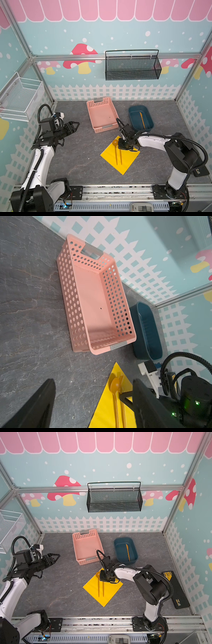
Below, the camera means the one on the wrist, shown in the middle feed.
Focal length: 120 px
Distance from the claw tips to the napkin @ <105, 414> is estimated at 0.30 metres.
